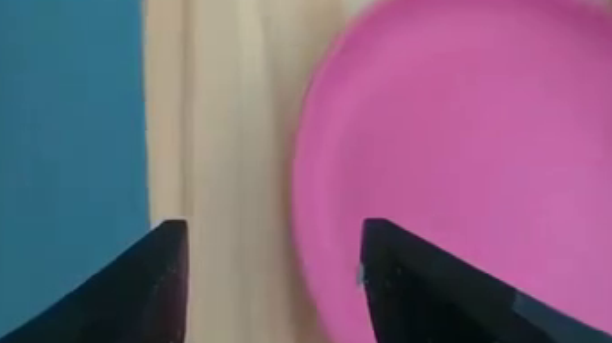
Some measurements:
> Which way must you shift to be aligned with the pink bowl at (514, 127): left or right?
Aligning the TCP with the pink bowl at (514, 127) requires a shift to the right.
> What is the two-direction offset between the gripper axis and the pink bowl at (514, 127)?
Aligning the claw with the pink bowl at (514, 127) in the tool frame takes 0.108 metres to the right and 0.022 metres down.
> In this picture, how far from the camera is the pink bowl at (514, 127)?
Looking through the camera, the pink bowl at (514, 127) is about 0.239 metres away.
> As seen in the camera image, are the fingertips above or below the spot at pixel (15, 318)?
The fingertips appear above the spot at pixel (15, 318) in the camera image.
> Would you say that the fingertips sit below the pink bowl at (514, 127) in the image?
Yes.
